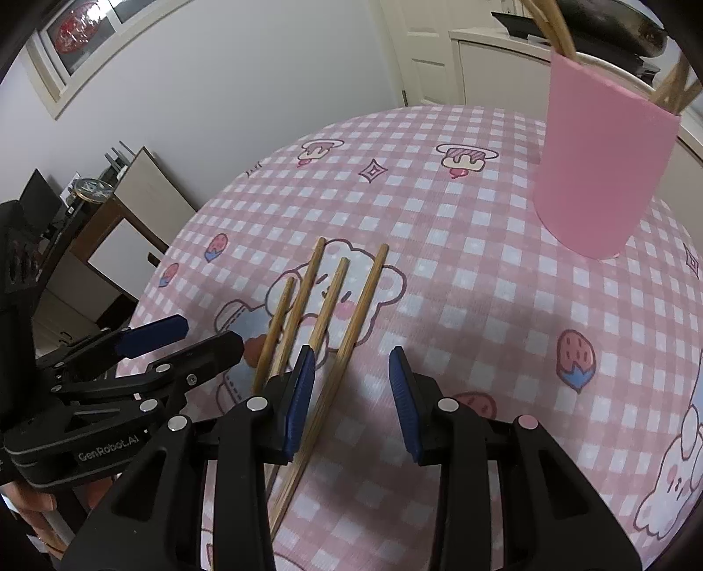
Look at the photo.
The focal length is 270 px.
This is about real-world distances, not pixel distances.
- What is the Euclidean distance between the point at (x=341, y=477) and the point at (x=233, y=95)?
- About 145.7 cm.
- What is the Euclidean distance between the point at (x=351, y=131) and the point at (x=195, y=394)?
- About 28.2 cm.
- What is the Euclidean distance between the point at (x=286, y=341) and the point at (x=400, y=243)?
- About 8.8 cm.
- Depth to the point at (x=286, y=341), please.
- About 14.5 cm.
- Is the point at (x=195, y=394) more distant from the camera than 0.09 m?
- Yes.
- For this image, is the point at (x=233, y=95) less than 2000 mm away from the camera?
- Yes.
